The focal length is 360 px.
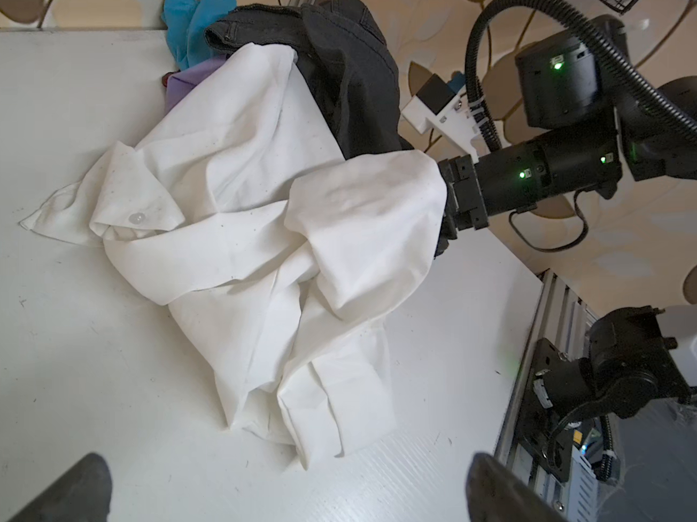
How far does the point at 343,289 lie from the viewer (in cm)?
26.1

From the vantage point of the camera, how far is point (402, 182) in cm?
28.6

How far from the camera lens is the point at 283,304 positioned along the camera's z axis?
266 millimetres

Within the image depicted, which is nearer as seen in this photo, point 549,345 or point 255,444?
point 255,444

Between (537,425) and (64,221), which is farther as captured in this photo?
(537,425)

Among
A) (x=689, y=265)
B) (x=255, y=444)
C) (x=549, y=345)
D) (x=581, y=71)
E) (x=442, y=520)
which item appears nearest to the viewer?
(x=255, y=444)

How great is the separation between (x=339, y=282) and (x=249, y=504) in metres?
0.168

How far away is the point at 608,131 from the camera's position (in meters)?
0.339

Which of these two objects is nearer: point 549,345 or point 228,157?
point 228,157

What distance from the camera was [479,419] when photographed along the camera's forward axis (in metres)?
0.434

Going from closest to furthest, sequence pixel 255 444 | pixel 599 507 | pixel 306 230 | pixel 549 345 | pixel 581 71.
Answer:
pixel 306 230, pixel 255 444, pixel 581 71, pixel 599 507, pixel 549 345

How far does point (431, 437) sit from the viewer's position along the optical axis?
0.382m

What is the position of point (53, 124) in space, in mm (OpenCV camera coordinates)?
(-308, -134, 331)

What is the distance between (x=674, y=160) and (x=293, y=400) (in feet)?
1.108

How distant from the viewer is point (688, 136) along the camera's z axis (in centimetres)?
30.5

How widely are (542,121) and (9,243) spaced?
0.455 meters

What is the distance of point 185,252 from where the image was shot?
0.250m

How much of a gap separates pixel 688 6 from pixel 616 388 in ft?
1.633

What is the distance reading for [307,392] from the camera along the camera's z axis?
271mm

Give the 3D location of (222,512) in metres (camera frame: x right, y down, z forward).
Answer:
(-0.091, 0.168, 0.240)

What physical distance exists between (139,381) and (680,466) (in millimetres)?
749

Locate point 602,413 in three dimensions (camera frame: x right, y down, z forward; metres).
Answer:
(0.281, 0.162, 0.455)

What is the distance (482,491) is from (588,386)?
1.480ft
